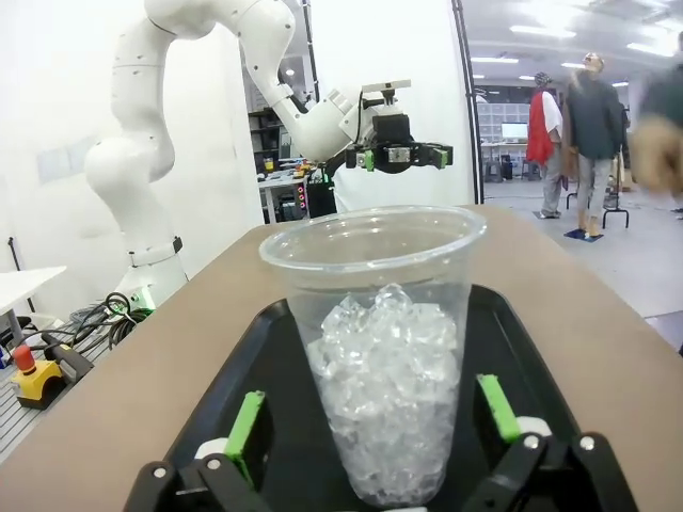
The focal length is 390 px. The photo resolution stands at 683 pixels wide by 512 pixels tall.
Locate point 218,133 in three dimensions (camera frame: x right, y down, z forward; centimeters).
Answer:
(-56.1, -61.1, 159.3)

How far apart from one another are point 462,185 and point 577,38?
4.39 meters

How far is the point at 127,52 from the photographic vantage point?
0.54 m

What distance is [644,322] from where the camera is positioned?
299mm

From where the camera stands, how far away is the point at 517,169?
548.0 centimetres

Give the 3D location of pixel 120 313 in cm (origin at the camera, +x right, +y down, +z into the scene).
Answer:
(-43.5, 8.9, 65.5)

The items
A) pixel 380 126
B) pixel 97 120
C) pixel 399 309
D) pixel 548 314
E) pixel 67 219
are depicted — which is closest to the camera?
pixel 399 309

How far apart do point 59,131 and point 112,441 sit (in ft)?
7.49

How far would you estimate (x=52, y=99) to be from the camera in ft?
5.32

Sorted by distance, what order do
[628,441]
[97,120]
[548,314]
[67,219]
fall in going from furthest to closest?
[67,219]
[97,120]
[548,314]
[628,441]

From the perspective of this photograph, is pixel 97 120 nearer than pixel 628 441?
No

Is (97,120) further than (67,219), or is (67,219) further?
(67,219)

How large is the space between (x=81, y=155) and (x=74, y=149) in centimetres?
7.0

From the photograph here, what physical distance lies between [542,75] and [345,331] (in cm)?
514.7

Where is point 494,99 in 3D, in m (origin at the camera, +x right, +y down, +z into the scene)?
(2.336, -2.564, 5.063)

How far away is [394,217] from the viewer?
17.9cm

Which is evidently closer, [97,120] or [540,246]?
[540,246]

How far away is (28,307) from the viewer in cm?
214.9

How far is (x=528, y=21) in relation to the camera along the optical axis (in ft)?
12.86

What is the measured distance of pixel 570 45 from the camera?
4.27 meters

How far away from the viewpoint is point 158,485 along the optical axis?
8.3 centimetres

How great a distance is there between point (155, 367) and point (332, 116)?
490mm

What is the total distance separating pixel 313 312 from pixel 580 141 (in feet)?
12.79
